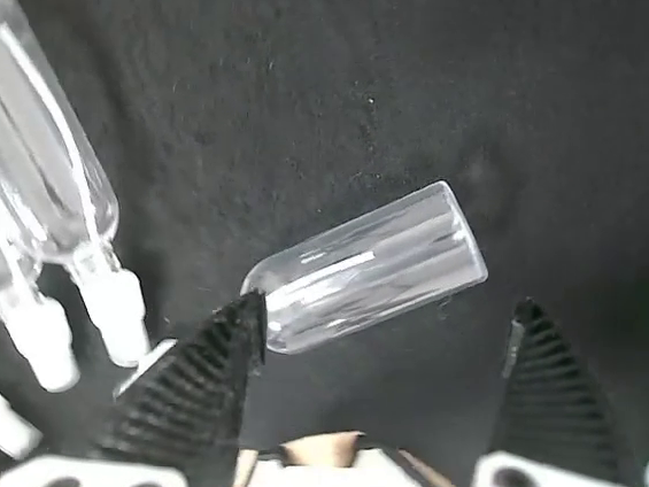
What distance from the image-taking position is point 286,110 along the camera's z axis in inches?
7.99

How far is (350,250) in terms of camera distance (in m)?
0.223

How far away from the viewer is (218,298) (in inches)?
9.40

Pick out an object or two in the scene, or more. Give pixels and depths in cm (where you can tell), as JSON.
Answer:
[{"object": "clear bottle", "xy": [375, 263]}, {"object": "black counter", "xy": [300, 74], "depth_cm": 19.7}]

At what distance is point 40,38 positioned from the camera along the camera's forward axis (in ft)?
0.640

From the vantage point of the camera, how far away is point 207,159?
0.696 feet

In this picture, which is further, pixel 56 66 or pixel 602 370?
pixel 602 370

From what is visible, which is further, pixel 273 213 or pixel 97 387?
pixel 97 387

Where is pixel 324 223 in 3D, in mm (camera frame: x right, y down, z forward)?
(0, -9, 221)

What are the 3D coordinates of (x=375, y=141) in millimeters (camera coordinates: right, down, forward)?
(20, -40, 207)

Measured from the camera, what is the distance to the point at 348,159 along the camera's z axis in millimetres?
210

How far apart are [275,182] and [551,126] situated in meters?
0.110

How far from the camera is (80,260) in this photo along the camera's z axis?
0.215m

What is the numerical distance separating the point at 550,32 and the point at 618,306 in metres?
0.122

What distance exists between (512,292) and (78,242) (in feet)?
0.607

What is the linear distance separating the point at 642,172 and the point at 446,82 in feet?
0.285

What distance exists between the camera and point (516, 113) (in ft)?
0.657
